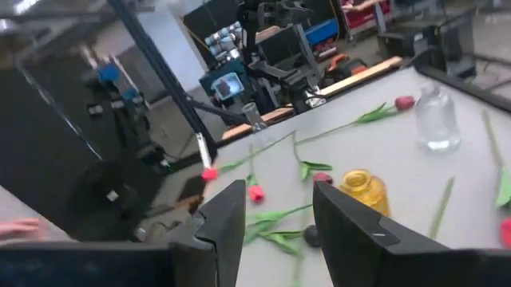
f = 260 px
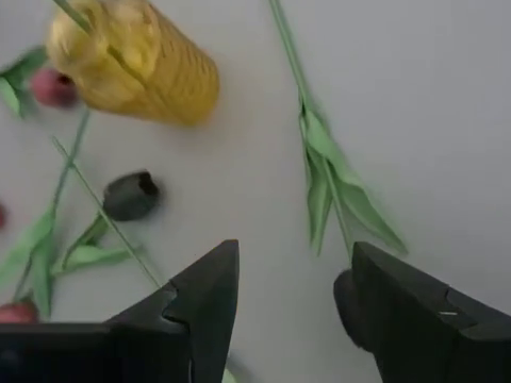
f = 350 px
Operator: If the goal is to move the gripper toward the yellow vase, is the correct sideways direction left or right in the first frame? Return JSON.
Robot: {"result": "right"}
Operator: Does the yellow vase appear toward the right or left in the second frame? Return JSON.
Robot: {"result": "left"}
